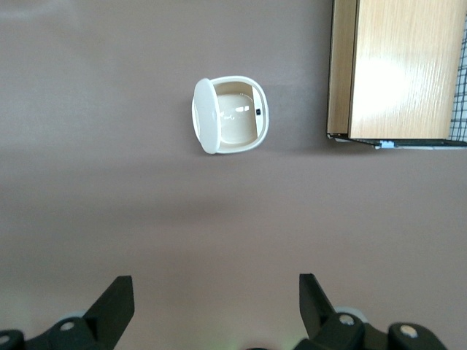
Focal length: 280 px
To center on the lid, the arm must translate left.
